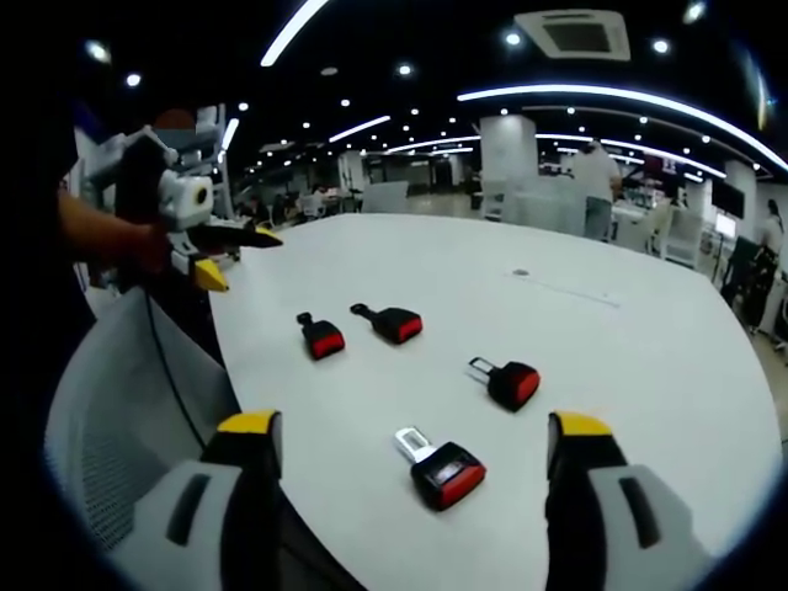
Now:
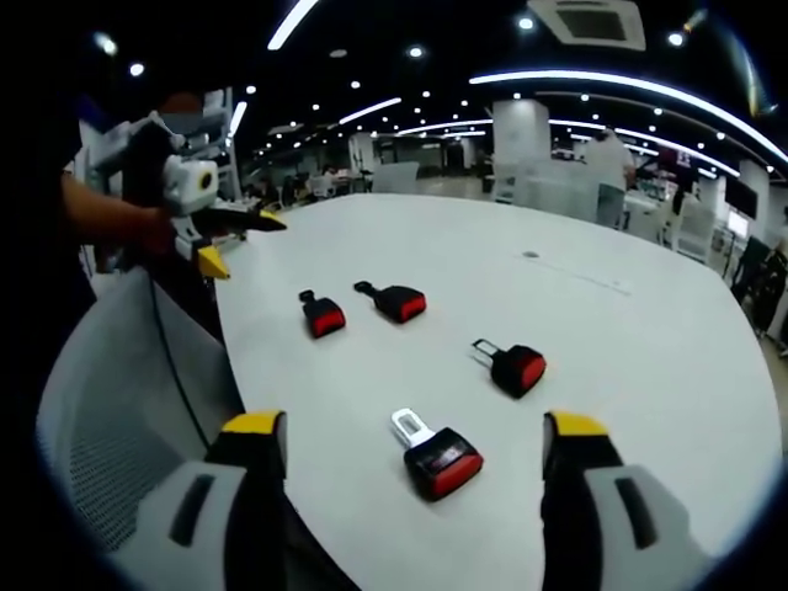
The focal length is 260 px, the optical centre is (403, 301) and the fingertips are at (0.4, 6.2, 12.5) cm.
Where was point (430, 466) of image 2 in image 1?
[436, 477]
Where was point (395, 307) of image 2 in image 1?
[393, 328]
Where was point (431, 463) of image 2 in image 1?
[437, 475]
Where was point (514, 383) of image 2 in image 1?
[510, 398]
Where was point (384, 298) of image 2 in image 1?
[381, 320]
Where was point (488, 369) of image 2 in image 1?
[484, 386]
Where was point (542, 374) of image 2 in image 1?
[536, 389]
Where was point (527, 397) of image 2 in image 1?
[523, 410]
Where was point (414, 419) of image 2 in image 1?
[418, 436]
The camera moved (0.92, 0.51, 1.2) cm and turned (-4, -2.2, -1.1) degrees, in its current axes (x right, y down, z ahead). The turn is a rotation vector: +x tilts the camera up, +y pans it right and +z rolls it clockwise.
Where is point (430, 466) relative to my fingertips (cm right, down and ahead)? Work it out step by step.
Match in image 1: (436, 477)
Lens distortion: too large to triangulate
Depth by eye ≈ 15.9 cm
Right of the camera ≈ 2.0 cm
Down from the camera ≈ 11.9 cm
Offset = (right, down, depth) - fingertips = (2.0, 11.9, 15.9) - (0.4, 6.2, 12.5) = (1.6, 5.7, 3.4) cm
Between the fingers? no
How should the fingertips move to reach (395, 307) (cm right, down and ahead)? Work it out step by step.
Match in image 1: (393, 328)
Lens distortion: small
With the camera's turn undone = (393, 328) rotated by (4, 2.2, 1.1) degrees = (403, 310)
Parallax in x = 403 - 395 = 8 px, too small to triangulate
Depth by eye ≈ 35.5 cm
Right of the camera = (x - centre x) * depth / focal length = (395 - 403) * 35.5 / 260 = -1.1 cm
Down from the camera = (y - centre y) * depth / focal length = (307 - 301) * 35.5 / 260 = 0.8 cm
Offset = (right, down, depth) - fingertips = (-1.1, 0.8, 35.5) - (0.4, 6.2, 12.5) = (-1.5, -5.4, 23.0) cm
Between the fingers? no
